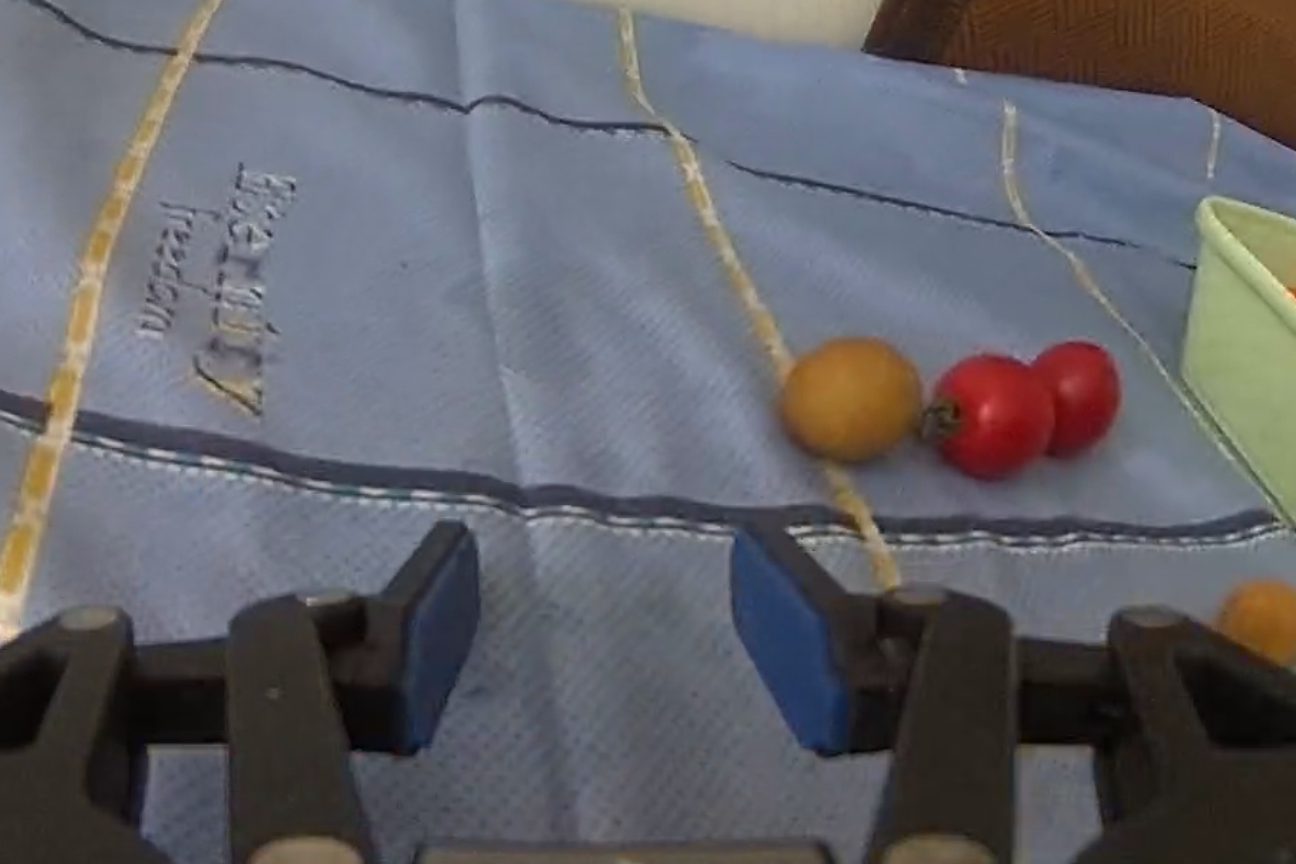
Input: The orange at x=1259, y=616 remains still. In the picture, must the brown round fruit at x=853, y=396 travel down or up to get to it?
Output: down
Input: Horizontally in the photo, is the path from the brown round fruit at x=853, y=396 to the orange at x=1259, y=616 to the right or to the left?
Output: right
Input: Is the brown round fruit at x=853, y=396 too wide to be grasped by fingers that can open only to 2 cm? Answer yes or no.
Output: yes
